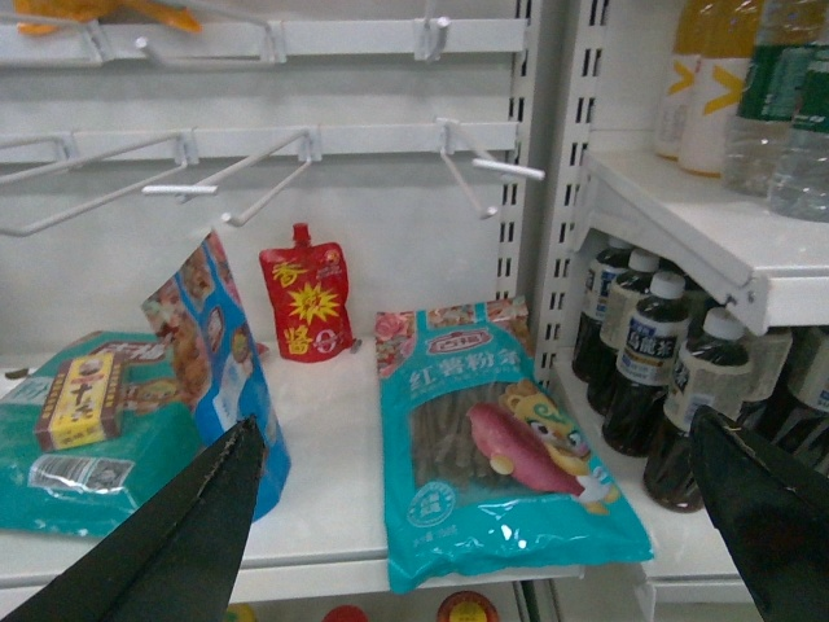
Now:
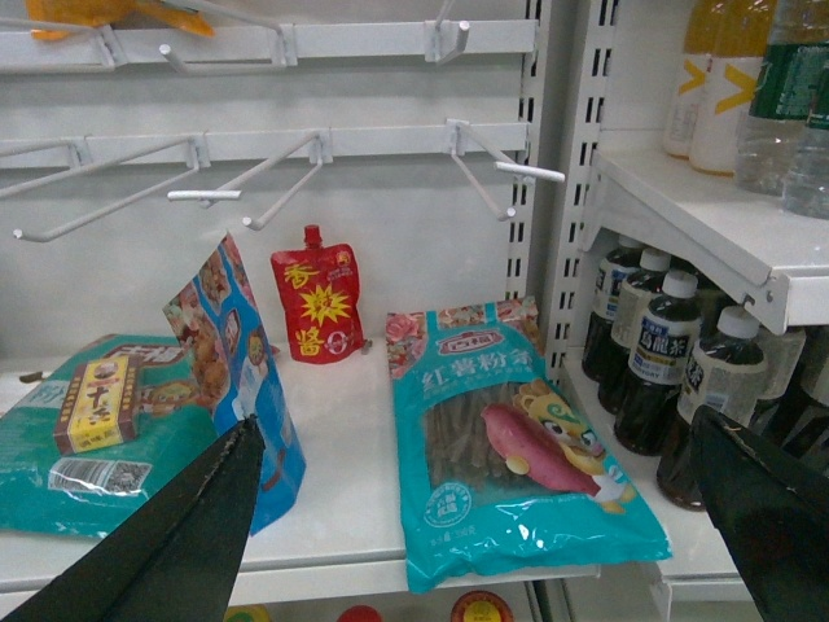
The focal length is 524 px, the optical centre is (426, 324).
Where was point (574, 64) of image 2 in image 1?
[565, 64]
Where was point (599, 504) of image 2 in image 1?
[582, 505]
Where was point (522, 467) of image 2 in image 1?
[506, 467]
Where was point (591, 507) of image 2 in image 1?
[574, 507]
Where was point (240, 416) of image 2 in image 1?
[221, 414]
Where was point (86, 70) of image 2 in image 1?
[72, 65]
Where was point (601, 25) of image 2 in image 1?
[591, 25]
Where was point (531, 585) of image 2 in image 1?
[519, 585]
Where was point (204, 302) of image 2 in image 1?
[185, 299]
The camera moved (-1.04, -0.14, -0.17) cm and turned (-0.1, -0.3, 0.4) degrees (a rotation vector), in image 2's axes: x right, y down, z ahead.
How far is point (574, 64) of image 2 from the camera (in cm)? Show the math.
Same point in image 1: (565, 64)
Lens distortion: small
With the camera's turn undone = (565, 64) rotated by (0.1, 0.3, -0.4) degrees = (566, 62)
Shift in x = 566 - 574 = -8 px, too small to triangulate
Estimated depth: about 58.2 cm
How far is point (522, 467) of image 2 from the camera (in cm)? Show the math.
Same point in image 1: (506, 467)
Lens distortion: small
With the camera's turn undone = (506, 467) rotated by (0.1, 0.3, -0.4) degrees = (510, 466)
Shift in x = 510 - 522 = -12 px
Pixels from centre = 510 - 426 = 84 px
Depth = (focal length * move right - pixels from centre * move ahead) / shift = (524 * (-1.04) - 84 * (-0.17)) / (-12) = (-544.96 - (-14.28)) / (-12) = -530.68 / (-12) = 44.2 cm
